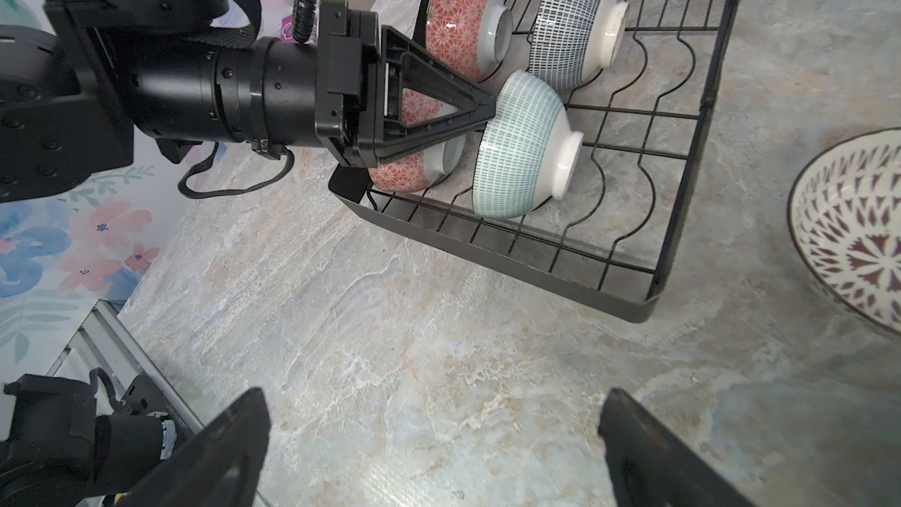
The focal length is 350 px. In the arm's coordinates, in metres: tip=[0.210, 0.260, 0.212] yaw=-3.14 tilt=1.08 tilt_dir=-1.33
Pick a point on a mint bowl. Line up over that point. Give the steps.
Mint bowl: pixel (523, 154)
Where the gripper would land: (553, 433)
Offset right in the picture ~ 0.019 m, ignoring height (the point only appears left of the landing spot because of the viewpoint)
Offset up in the picture ~ 0.154 m
Picture right, in the arm's axes = (cos(yaw), sin(yaw)) = (cos(-3.14), sin(-3.14)) = (-1.000, -0.002)
Picture up, in the arm's axes = (-sin(yaw), cos(yaw)) = (0.002, -1.000)
Move = offset right * picture right + offset up * picture up = 0.019 * (-1.000, -0.002) + 0.154 * (0.002, -1.000) = (-0.019, -0.154) m
Target = tip + move = (0.210, 0.260) + (-0.019, -0.154) = (0.191, 0.106) m
Length of the move = sqrt((-0.019)**2 + (-0.154)**2) = 0.155 m
Lined up before moving (within 0.02 m)? 0.155 >= 0.02, so no
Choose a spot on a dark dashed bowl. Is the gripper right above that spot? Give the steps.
Dark dashed bowl: pixel (572, 23)
Where the gripper would land: (553, 433)
Offset right in the picture ~ 0.073 m
Offset up in the picture ~ 0.259 m
Picture right, in the arm's axes = (cos(yaw), sin(yaw)) = (cos(-3.14), sin(-3.14)) = (-1.000, -0.002)
Picture up, in the arm's axes = (-sin(yaw), cos(yaw)) = (0.002, -1.000)
Move = offset right * picture right + offset up * picture up = 0.073 * (-1.000, -0.002) + 0.259 * (0.002, -1.000) = (-0.072, -0.259) m
Target = tip + move = (0.210, 0.260) + (-0.072, -0.259) = (0.138, 0.001) m
Length of the move = sqrt((-0.072)**2 + (-0.259)**2) = 0.269 m
Lined up (within 0.02 m)? 0.269 >= 0.02, so no
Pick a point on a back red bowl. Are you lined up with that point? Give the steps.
Back red bowl: pixel (464, 18)
Where the gripper would land: (553, 433)
Offset right in the picture ~ -0.015 m
Offset up in the picture ~ 0.309 m
Picture right, in the arm's axes = (cos(yaw), sin(yaw)) = (cos(-3.14), sin(-3.14)) = (-1.000, -0.002)
Picture up, in the arm's axes = (-sin(yaw), cos(yaw)) = (0.002, -1.000)
Move = offset right * picture right + offset up * picture up = -0.015 * (-1.000, -0.002) + 0.309 * (0.002, -1.000) = (0.016, -0.309) m
Target = tip + move = (0.210, 0.260) + (0.016, -0.309) = (0.226, -0.049) m
Length of the move = sqrt(0.016**2 + (-0.309)**2) = 0.309 m
Lined up (within 0.02 m)? 0.309 >= 0.02, so no
